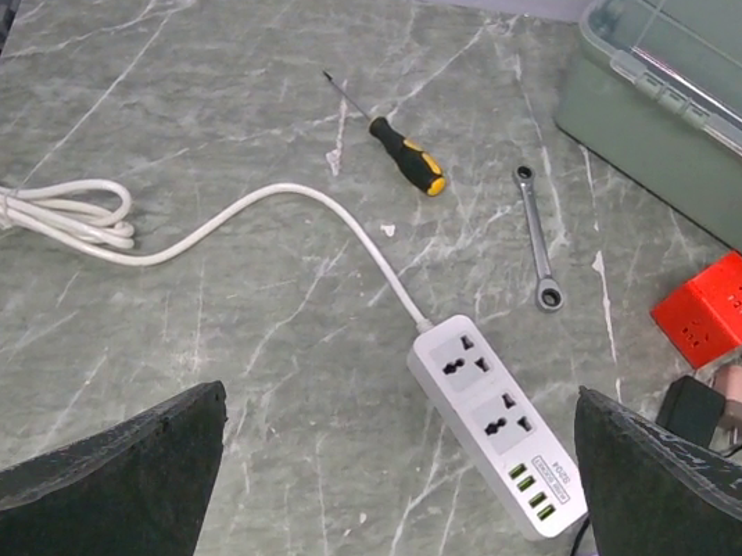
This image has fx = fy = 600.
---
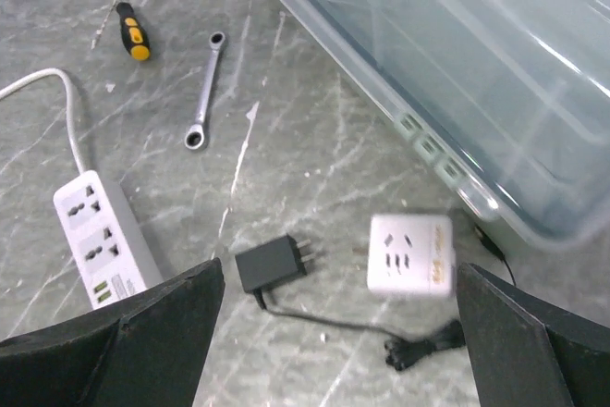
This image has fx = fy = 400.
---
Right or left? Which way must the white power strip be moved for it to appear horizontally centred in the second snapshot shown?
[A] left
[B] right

[B]

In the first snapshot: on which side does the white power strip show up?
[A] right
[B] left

[A]

